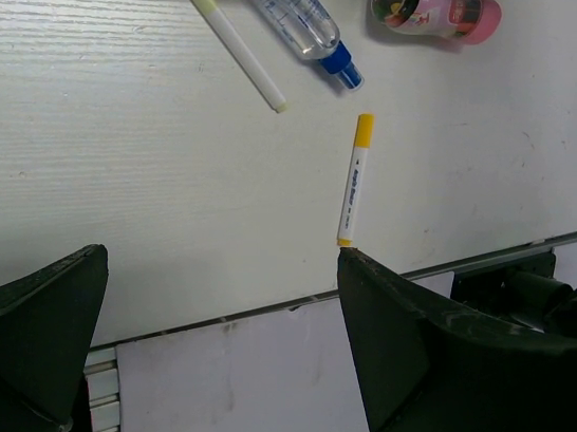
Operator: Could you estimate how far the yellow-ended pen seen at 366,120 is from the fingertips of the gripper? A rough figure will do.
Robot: 0.27 m
